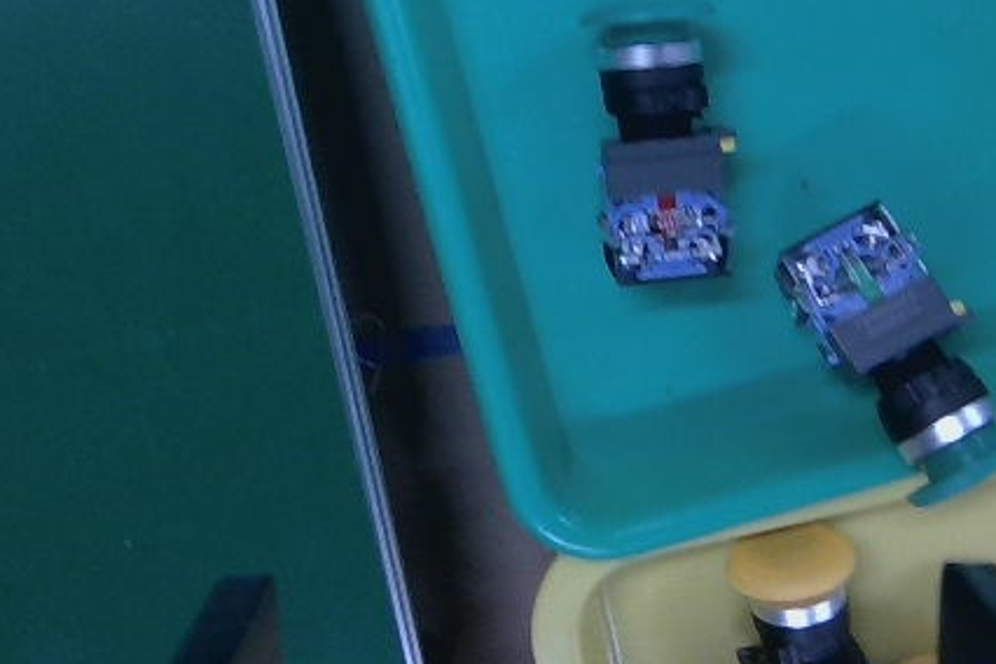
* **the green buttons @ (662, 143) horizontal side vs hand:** right
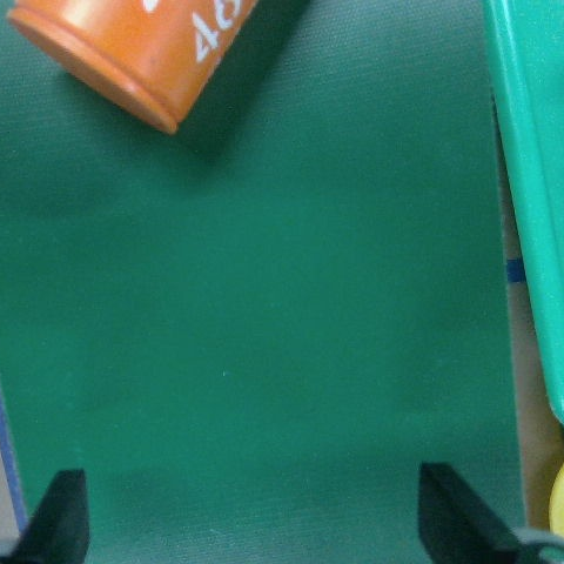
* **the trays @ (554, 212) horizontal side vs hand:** right
